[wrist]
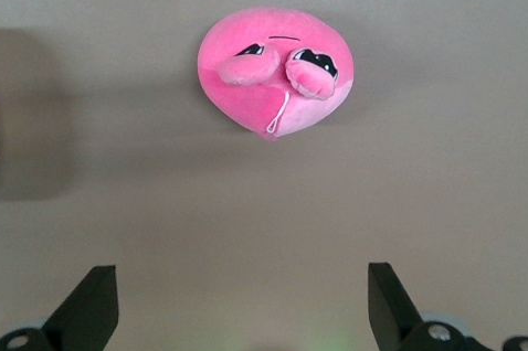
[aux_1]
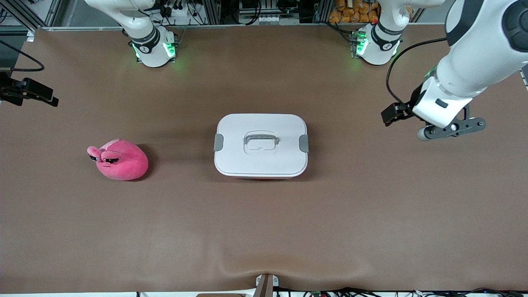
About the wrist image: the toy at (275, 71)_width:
16.3 cm.
